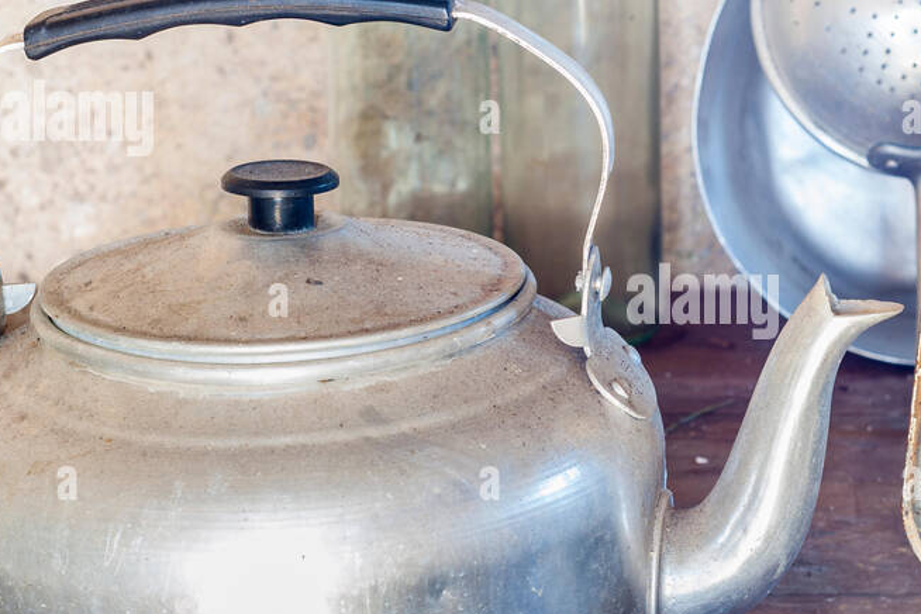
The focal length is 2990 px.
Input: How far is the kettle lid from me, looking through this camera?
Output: 0.747 metres.
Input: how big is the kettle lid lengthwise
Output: close to 0.123 metres
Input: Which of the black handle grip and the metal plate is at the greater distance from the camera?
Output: That's the metal plate.
